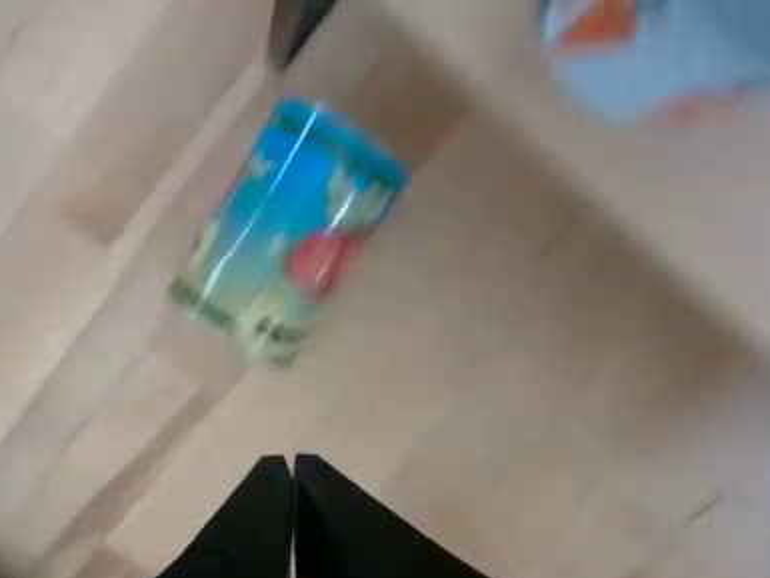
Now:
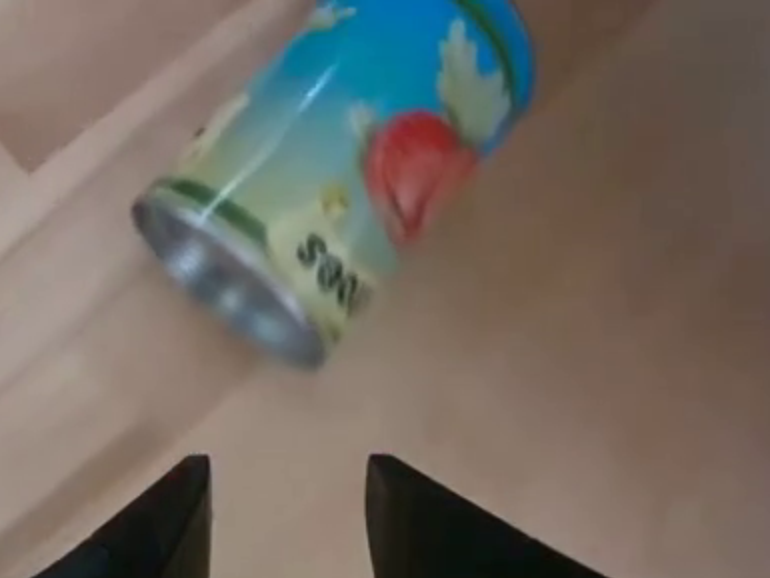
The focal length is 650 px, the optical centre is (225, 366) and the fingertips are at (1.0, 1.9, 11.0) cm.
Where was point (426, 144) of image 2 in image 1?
[324, 247]
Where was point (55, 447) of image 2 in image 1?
[154, 409]
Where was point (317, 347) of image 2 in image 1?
[284, 360]
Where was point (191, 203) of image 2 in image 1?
[187, 303]
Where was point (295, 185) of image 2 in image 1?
[245, 291]
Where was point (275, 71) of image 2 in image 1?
[228, 208]
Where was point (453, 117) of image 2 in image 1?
[342, 224]
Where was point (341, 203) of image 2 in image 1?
[276, 294]
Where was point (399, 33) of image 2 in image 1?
[297, 185]
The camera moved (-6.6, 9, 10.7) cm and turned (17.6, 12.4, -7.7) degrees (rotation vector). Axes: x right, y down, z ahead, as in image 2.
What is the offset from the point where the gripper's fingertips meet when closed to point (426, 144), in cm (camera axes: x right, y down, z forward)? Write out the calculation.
Same point in image 1: (324, 247)
Lens distortion: small
Corrected for the turn = (324, 247) rotated by (-17.6, -12.4, 7.7) degrees = (183, 453)
Disparity in y = 453 - 144 = 309 px
Pixels from centre = 453 - 366 = 87 px
Depth = (focal length × move down - pixels from centre × move ahead) / disparity = (650 × 9 - 87 × 10.7) / 309 = (5850 - 930.9) / 309 = 4919.1 / 309 = 15.9 cm
Right of the camera = (x - centre x) × depth / focal length = (426 - 225) × 15.9 / 650 = 4.9 cm
Down from the camera = (y - centre y) × depth / focal length = (144 - 366) × 15.9 / 650 = -5.4 cm
From the fingertips = (right, down, depth) - fingertips = (4.9, -5.4, 15.9) - (1.0, 1.9, 11.0) = (3.9, -7.3, 4.9) cm
Between the fingers? no
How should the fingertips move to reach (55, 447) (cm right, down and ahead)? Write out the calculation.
Same point in image 1: (154, 409)
Lens distortion: small
Corrected for the turn = (154, 409) rotated by (-17.6, -12.4, 7.7) degrees = (-26, 607)
Disparity in y = 607 - 447 = 160 px
Pixels from centre = 607 - 366 = 241 px
Depth = (focal length × move down - pixels from centre × move ahead) / disparity = (650 × 9 - 241 × 10.7) / 160 = (5850 - 2578.7) / 160 = 3271.3 / 160 = 20.4 cm
Right of the camera = (x - centre x) × depth / focal length = (55 - 225) × 20.4 / 650 = -5.3 cm
Down from the camera = (y - centre y) × depth / focal length = (447 - 366) × 20.4 / 650 = 2.5 cm
From the fingertips = (right, down, depth) - fingertips = (-5.3, 2.5, 20.4) - (1.0, 1.9, 11.0) = (-6.3, 0.6, 9.4) cm
Between the fingers? no
